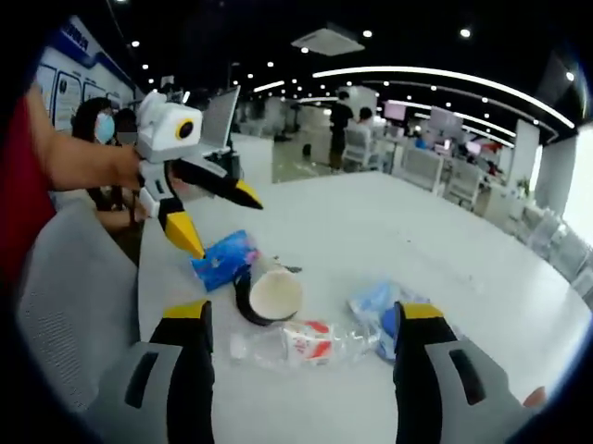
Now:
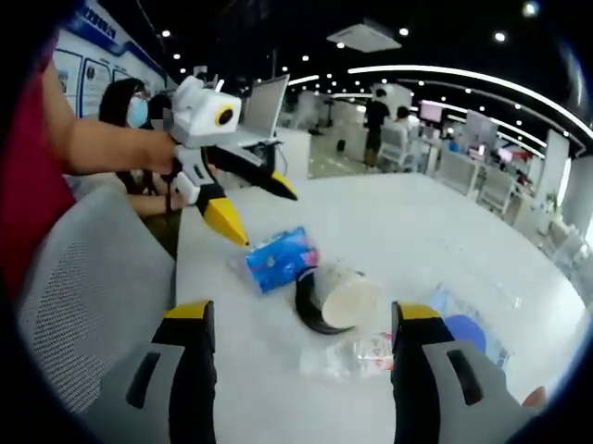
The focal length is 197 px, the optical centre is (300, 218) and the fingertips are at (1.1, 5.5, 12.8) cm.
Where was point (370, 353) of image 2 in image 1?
[291, 341]
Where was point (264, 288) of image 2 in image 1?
[209, 287]
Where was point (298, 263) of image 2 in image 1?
[240, 262]
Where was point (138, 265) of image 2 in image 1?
[105, 272]
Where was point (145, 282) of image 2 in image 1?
[110, 289]
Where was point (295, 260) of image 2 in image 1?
[237, 260]
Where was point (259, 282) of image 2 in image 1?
[204, 281]
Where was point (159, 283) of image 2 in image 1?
[123, 289]
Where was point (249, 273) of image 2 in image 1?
[195, 274]
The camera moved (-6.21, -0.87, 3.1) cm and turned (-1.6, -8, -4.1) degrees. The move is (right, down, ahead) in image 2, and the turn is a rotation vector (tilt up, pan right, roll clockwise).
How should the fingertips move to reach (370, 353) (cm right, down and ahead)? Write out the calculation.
Match in image 1: (291, 341)
Lens distortion: too large to triangulate
Depth by eye ≈ 15.2 cm
Right of the camera ≈ 6.9 cm
Down from the camera ≈ 13.4 cm
Offset = (right, down, depth) - fingertips = (6.9, 13.4, 15.2) - (1.1, 5.5, 12.8) = (5.8, 7.9, 2.4) cm
Is that point where the fingertips would close? no
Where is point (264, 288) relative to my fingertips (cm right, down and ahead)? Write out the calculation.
Match in image 1: (209, 287)
Lens distortion: too large to triangulate
Depth by eye ≈ 26.9 cm
Right of the camera ≈ -5.2 cm
Down from the camera ≈ 10.1 cm
Offset = (right, down, depth) - fingertips = (-5.2, 10.1, 26.9) - (1.1, 5.5, 12.8) = (-6.3, 4.6, 14.1) cm
Is that point where the fingertips would close? no
